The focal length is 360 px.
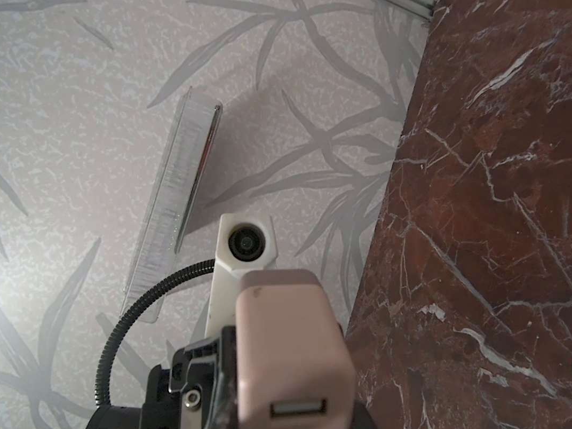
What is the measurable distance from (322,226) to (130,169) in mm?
375

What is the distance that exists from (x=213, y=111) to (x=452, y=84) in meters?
0.369

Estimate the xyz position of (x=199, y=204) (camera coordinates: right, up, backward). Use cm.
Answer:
(-16.3, 1.7, -68.0)

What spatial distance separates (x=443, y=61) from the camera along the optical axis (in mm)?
580

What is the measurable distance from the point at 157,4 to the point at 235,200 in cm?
35.1

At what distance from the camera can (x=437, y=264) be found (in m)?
0.470

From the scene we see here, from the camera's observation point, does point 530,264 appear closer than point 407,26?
Yes

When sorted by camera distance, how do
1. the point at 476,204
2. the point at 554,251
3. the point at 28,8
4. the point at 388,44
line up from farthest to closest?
the point at 388,44
the point at 28,8
the point at 476,204
the point at 554,251

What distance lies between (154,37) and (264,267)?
0.582m

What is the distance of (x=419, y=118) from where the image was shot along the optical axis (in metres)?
0.609

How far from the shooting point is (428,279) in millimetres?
481

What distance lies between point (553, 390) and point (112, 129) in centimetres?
68.5

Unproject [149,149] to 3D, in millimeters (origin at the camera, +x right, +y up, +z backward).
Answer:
(-247, 110, -653)

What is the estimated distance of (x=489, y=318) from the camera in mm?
370

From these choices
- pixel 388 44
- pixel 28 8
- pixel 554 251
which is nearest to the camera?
pixel 554 251

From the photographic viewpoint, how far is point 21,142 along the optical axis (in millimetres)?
611

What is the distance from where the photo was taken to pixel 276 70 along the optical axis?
685 mm

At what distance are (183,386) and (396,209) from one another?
1.677 ft

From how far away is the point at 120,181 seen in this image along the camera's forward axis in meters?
0.649

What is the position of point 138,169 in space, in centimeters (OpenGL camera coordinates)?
(-26.6, 7.5, -65.3)

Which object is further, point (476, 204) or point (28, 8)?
point (28, 8)

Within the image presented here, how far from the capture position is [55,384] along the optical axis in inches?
25.94
